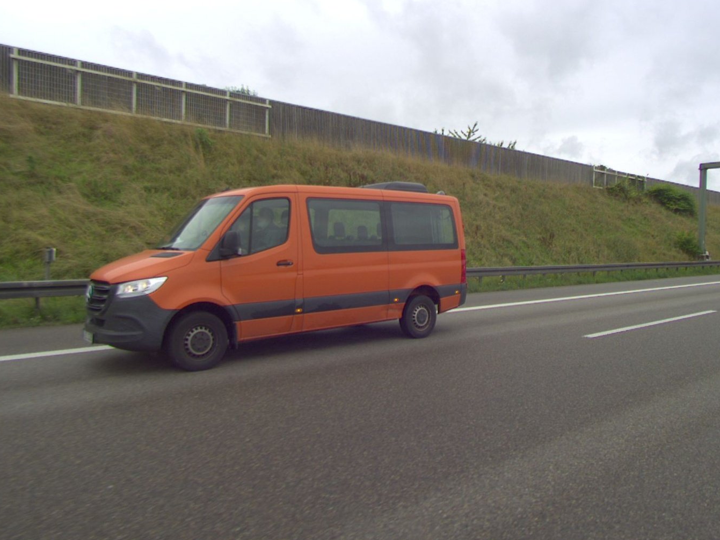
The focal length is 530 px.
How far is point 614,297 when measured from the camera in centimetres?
1535

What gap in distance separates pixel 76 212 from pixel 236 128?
10874 mm

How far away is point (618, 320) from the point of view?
10.6 m

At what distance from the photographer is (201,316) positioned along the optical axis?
6498mm

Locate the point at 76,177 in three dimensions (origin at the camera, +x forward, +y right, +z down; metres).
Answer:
(17.12, -8.82, -2.78)

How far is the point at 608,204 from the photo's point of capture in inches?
1614

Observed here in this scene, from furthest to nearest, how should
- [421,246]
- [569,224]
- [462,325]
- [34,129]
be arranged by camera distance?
[569,224], [34,129], [462,325], [421,246]

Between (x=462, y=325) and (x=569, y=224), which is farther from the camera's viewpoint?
(x=569, y=224)

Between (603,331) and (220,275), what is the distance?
6.59m

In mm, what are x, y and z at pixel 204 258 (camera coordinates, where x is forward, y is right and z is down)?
(6670, -1892, -140)

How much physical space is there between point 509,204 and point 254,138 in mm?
15475

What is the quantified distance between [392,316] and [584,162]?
42.3 meters

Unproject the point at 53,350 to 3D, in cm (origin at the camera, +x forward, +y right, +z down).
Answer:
(772, -423, 106)

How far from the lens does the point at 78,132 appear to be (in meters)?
19.6

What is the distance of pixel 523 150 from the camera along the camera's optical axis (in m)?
39.5

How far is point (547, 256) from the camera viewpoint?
27.8 m

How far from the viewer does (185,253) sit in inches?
280

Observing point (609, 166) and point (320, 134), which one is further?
point (609, 166)

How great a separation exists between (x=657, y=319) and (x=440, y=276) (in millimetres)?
5042

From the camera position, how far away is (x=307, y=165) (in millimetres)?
25003

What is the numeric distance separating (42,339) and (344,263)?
4.92 meters

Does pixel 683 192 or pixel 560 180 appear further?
pixel 683 192

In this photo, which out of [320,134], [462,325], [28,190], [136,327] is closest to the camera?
[136,327]
